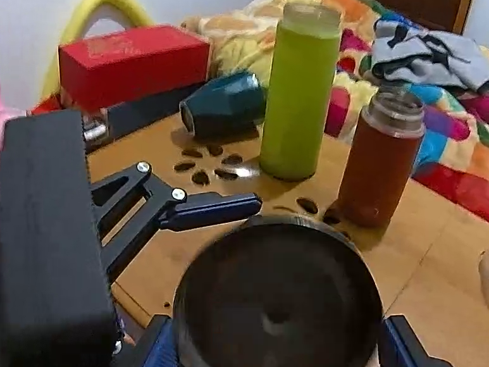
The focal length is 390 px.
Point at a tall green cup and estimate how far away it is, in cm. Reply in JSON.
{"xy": [306, 54], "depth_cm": 32.6}
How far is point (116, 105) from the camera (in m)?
0.65
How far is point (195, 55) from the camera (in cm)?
71.7
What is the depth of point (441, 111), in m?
0.69
